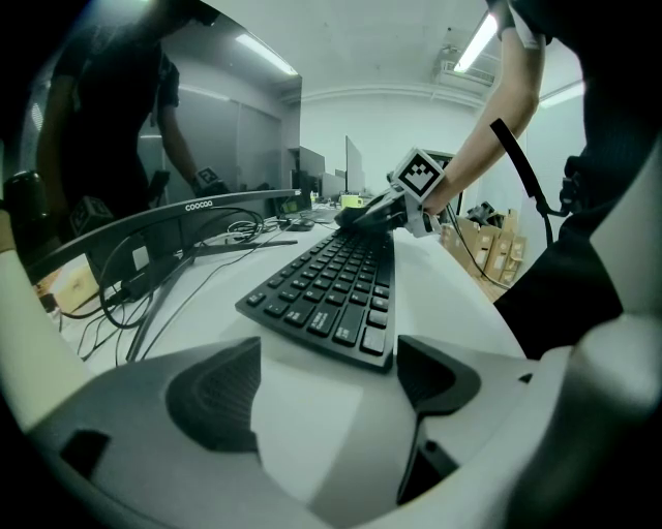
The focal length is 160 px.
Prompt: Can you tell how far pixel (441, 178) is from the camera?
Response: Roughly 19.9 centimeters.

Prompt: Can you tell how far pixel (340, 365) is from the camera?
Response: Roughly 8.4 centimeters.

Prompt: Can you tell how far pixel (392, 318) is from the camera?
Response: Roughly 11.3 centimeters.

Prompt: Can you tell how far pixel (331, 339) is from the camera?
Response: Roughly 9.2 centimeters.

